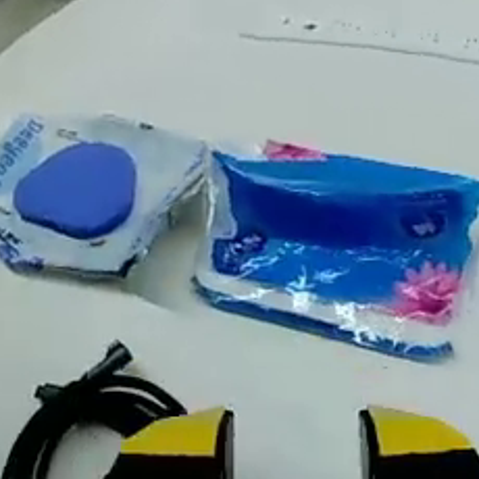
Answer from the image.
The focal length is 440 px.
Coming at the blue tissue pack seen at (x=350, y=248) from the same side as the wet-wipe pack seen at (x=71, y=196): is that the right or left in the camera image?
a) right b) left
b) left
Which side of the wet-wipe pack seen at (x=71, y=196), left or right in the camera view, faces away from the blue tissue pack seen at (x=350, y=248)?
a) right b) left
b) left
